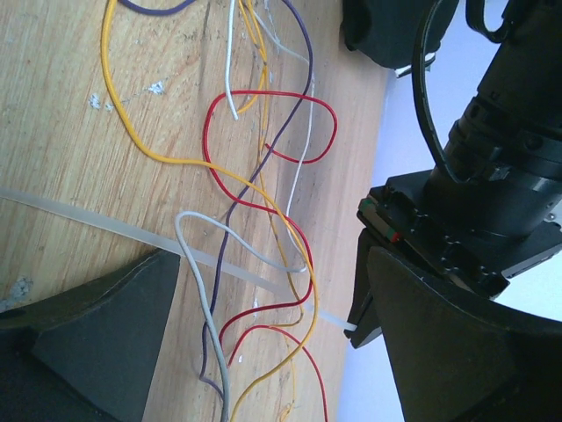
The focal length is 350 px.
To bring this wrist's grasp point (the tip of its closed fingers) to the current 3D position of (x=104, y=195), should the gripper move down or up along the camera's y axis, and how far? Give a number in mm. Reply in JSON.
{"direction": "up", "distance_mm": 24}

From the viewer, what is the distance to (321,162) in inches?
14.03

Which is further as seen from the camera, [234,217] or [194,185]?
[234,217]

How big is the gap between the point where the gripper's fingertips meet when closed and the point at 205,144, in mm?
65

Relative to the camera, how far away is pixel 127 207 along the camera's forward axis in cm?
13.1

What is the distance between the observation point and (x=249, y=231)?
22.7cm

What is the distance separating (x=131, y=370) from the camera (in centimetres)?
10.5

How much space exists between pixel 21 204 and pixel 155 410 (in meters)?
0.116

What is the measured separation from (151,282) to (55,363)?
49 mm

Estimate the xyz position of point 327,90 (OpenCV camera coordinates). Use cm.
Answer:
(4.4, -12.2, 34.2)

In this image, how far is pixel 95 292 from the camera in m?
0.092

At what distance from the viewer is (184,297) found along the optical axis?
0.171 m

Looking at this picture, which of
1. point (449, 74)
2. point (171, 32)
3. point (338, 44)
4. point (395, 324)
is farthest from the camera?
point (449, 74)

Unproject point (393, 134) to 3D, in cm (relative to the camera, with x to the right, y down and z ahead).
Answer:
(22.3, -15.8, 69.4)

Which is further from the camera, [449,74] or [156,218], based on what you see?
[449,74]

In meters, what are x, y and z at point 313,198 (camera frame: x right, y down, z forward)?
(0.030, -0.015, 0.346)

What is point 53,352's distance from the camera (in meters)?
0.070

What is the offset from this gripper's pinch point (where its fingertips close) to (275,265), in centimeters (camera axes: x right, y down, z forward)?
(0.0, 2.1, 10.8)

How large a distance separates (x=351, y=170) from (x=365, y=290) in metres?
0.307

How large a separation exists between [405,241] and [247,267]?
0.104 m

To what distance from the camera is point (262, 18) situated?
20.7 centimetres

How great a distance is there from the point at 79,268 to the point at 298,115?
20.8 centimetres

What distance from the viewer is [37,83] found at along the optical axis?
3.76 inches

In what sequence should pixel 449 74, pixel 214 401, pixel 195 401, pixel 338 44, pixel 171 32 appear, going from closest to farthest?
1. pixel 171 32
2. pixel 195 401
3. pixel 214 401
4. pixel 338 44
5. pixel 449 74

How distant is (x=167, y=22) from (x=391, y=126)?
62.6 centimetres

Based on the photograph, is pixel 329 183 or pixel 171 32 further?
pixel 329 183

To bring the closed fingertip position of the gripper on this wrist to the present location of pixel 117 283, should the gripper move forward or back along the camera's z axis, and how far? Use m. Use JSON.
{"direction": "back", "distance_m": 0.050}
